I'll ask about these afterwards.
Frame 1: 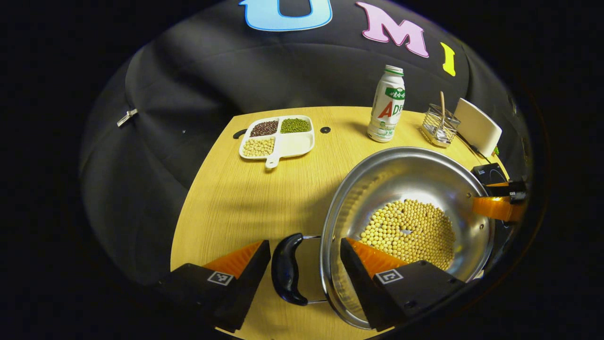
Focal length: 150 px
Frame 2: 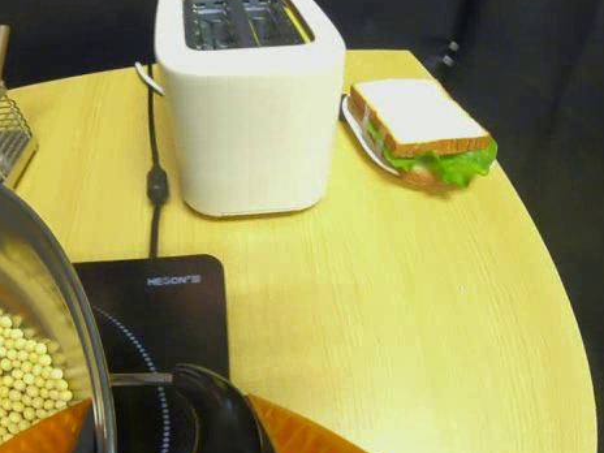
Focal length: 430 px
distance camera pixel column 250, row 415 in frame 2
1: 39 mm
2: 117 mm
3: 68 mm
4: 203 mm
2: 117 mm
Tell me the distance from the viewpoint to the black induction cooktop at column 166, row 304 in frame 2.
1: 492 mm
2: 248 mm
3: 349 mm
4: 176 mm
2: 248 mm
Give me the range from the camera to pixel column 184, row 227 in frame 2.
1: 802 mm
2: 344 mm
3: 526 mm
2: 344 mm
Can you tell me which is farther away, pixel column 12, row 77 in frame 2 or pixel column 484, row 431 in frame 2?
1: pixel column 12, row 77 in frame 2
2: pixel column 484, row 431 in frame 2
1: pixel column 12, row 77 in frame 2
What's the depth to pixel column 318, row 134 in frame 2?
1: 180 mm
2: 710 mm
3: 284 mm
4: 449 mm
3: 284 mm
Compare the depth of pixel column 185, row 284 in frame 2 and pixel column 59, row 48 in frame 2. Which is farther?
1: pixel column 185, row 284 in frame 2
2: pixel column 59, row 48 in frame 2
2: pixel column 59, row 48 in frame 2
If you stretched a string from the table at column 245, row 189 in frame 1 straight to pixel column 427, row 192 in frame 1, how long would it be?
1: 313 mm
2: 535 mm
1: 313 mm
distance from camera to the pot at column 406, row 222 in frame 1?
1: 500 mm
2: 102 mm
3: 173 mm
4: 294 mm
3: 173 mm
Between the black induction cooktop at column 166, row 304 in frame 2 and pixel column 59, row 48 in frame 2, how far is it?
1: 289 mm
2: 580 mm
2: 580 mm
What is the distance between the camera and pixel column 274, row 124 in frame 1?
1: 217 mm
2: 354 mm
2: 354 mm
